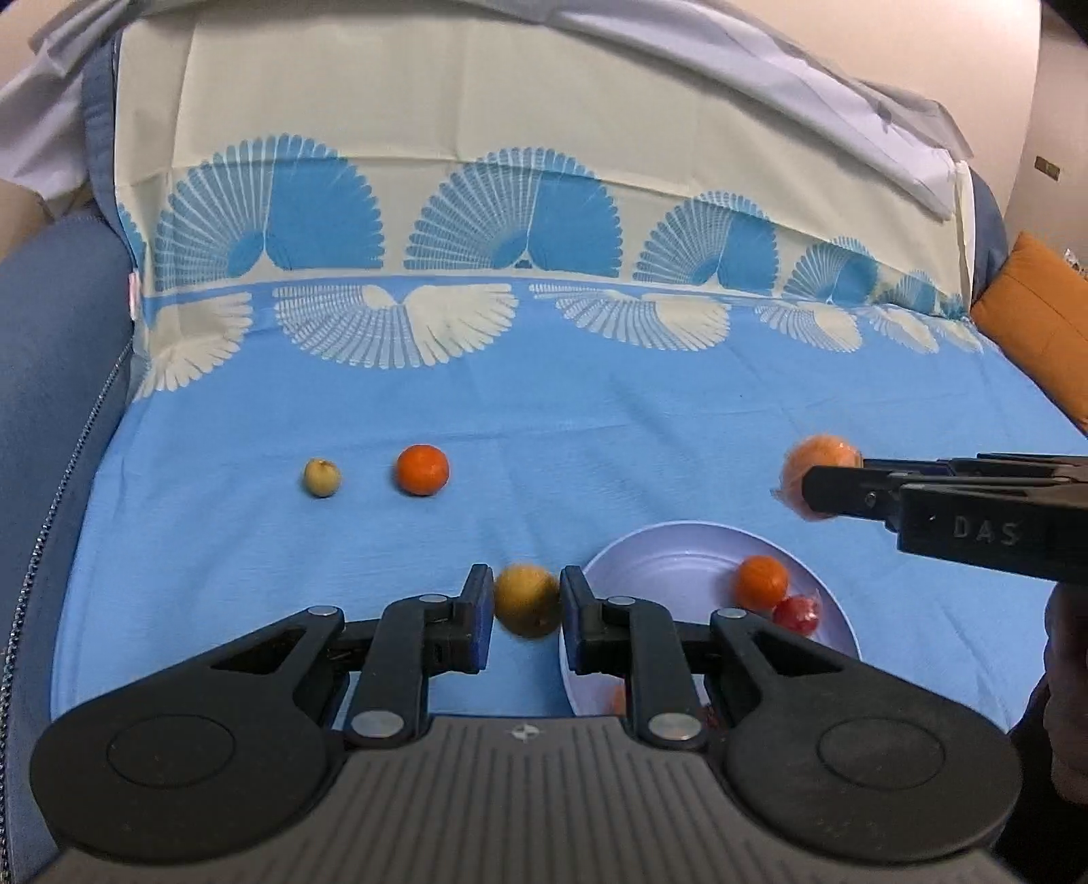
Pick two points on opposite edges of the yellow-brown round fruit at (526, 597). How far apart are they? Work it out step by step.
Real span ≈ 2.3 cm
Endpoints: (526, 564), (528, 640)
Span in the image = sqrt((528 - 526)^2 + (640 - 564)^2) = 76 px
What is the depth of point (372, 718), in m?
0.061
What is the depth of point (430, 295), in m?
0.548
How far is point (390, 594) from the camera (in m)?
0.294
